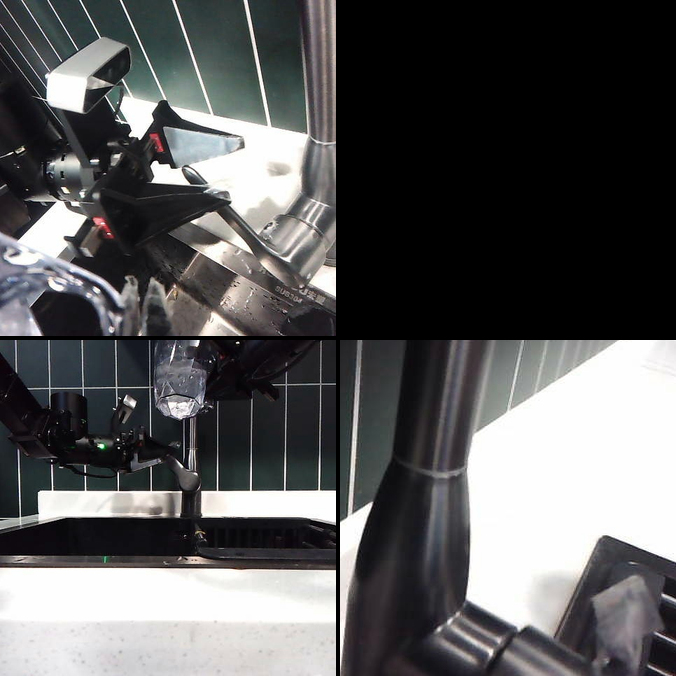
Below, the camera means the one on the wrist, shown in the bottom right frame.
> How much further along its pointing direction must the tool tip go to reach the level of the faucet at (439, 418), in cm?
5.6 cm
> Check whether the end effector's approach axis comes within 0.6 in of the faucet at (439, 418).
no
